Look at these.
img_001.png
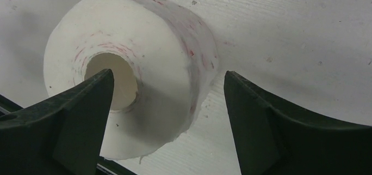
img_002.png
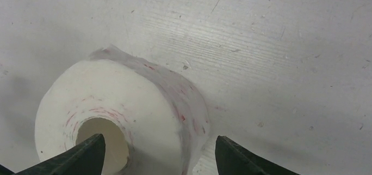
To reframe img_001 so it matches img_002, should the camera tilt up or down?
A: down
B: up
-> B
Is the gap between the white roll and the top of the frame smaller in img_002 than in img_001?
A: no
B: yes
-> A
